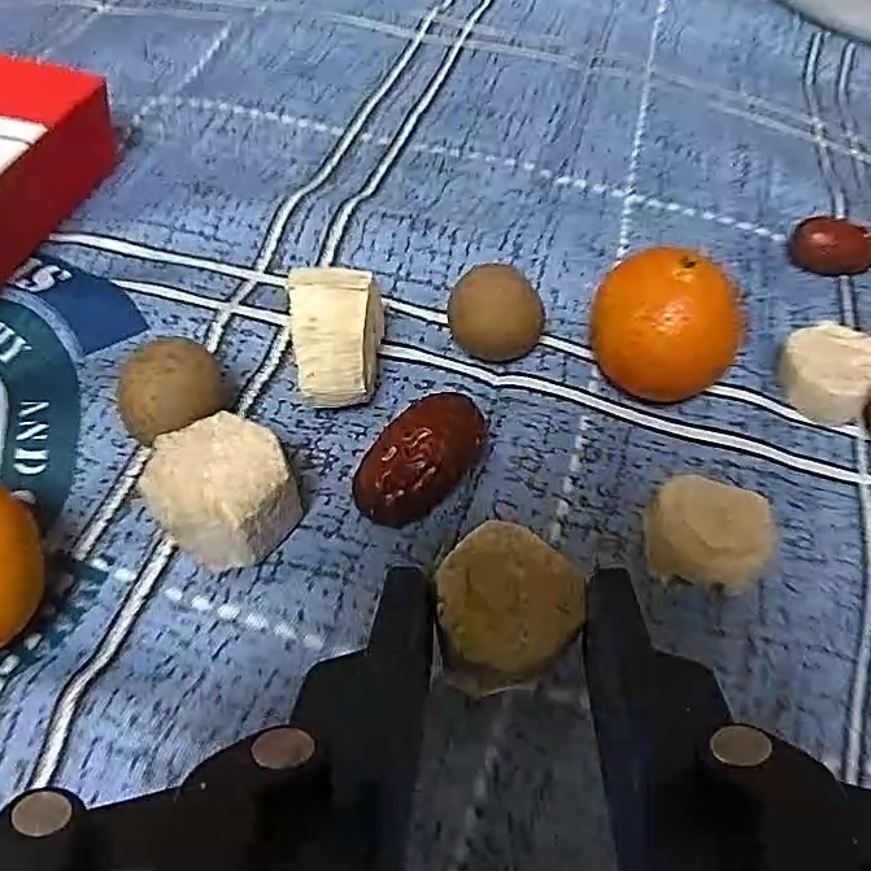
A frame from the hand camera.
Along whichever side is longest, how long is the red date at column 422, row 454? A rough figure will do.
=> approx. 30 mm
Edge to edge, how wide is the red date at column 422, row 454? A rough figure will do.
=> approx. 17 mm
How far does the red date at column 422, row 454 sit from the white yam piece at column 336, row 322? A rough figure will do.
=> approx. 31 mm
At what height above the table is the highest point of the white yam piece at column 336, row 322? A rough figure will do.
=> approx. 25 mm
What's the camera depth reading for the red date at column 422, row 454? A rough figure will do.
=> approx. 149 mm
